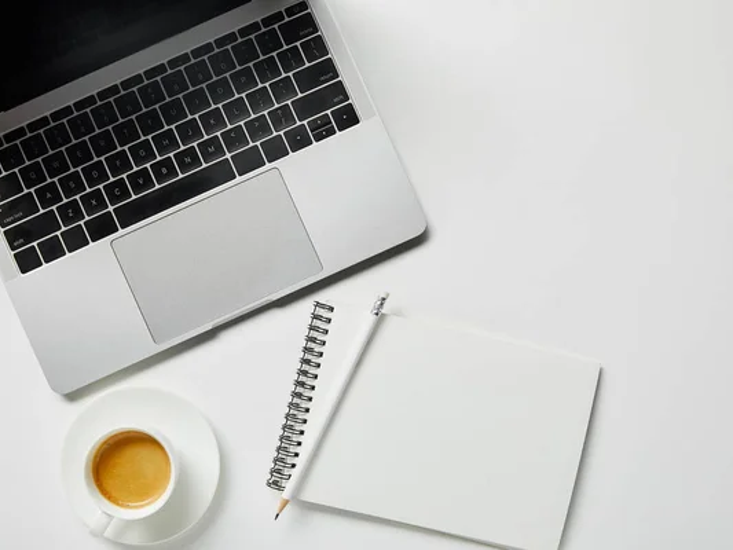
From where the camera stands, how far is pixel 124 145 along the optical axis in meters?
0.71

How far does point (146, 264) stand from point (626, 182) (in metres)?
0.44

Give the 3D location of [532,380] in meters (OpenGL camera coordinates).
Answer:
(0.15, -0.09, -0.73)

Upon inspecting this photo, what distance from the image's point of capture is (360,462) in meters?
0.73

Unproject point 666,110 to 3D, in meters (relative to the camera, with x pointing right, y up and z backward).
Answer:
(0.28, 0.15, -0.75)

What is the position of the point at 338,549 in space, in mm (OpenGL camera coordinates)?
(-25, -248, -737)

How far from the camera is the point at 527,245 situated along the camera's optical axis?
0.74m

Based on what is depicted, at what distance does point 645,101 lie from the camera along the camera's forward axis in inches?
29.5

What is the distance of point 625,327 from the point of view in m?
0.74

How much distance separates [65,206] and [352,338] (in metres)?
0.28

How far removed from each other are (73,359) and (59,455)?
0.34ft

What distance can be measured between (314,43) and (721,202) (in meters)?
0.40

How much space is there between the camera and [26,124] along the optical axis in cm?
72

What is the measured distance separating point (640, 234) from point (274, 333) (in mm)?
347

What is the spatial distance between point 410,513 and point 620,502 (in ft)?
0.63

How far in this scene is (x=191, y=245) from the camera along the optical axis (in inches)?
28.3

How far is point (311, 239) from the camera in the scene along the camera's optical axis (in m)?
0.71

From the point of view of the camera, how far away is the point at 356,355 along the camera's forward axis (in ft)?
2.39
